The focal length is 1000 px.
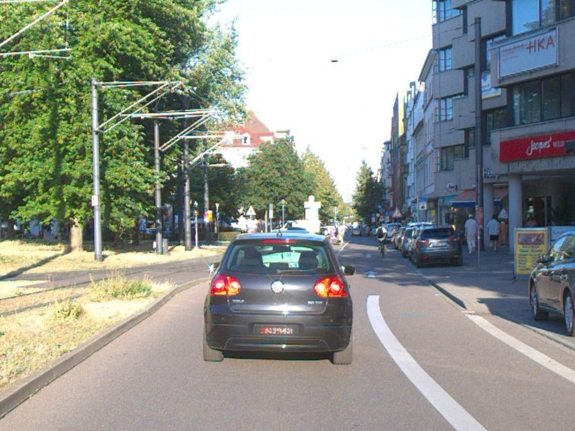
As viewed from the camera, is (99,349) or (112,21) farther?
(112,21)

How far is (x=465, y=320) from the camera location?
54.4ft

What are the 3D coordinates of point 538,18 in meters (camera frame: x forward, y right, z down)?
(45.88, 11.33, -8.46)

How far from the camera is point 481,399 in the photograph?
9.28 metres

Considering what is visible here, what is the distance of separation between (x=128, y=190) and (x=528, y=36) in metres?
18.7

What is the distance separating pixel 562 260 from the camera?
49.3ft

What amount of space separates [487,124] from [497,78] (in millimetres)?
10515

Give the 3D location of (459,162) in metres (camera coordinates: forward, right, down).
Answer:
(68.08, 11.58, -3.38)

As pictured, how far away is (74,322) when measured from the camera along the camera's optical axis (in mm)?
14768

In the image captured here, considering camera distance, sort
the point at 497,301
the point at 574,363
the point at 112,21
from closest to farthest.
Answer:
the point at 574,363, the point at 497,301, the point at 112,21

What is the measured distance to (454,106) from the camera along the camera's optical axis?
2701 inches

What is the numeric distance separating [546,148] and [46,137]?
2198 centimetres

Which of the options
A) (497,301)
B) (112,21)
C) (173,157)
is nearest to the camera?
(497,301)

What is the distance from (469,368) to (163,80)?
118 ft

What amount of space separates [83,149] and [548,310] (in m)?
31.3

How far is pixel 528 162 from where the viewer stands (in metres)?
45.0

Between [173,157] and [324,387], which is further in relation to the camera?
[173,157]

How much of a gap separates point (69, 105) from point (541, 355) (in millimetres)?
33682

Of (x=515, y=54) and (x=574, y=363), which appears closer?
(x=574, y=363)

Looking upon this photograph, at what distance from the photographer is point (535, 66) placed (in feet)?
146

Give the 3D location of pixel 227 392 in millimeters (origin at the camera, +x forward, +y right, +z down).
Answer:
(9375, -564, 1593)

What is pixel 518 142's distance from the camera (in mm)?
45411

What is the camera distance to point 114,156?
43.5 meters
